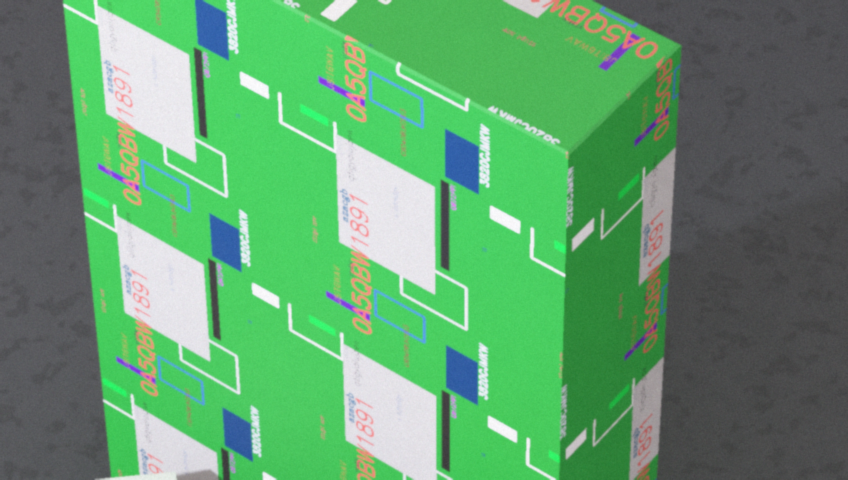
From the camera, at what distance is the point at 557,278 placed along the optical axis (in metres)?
1.085

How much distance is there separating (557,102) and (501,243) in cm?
5.1

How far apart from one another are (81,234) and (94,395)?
0.260 feet

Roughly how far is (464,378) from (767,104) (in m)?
0.372

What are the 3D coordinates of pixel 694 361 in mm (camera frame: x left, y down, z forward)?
(-97, 43, 1396)

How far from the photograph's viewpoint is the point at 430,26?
108.2 cm

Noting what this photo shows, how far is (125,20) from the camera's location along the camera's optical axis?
3.750 feet

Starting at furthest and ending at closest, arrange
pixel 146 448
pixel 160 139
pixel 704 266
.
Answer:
pixel 704 266
pixel 146 448
pixel 160 139

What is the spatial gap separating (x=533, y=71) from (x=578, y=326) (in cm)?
8.1

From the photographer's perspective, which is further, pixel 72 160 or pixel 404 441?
pixel 72 160

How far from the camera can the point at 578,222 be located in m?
1.074

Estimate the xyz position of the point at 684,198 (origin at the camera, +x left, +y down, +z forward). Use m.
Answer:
(-0.097, -0.015, 1.452)

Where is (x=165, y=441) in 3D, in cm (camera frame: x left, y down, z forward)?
(8.5, 6.6, 127.9)

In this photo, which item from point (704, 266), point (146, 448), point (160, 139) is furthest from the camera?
point (704, 266)

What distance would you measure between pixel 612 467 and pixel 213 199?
0.475 ft

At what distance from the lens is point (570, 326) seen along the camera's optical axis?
110.2cm

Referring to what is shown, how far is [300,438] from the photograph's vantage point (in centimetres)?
122.4

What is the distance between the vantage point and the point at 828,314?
1411 mm

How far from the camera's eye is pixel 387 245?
1128mm

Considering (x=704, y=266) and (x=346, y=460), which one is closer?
(x=346, y=460)

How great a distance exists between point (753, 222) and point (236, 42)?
37.6 centimetres

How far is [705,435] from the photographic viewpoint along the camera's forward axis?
137.2 cm
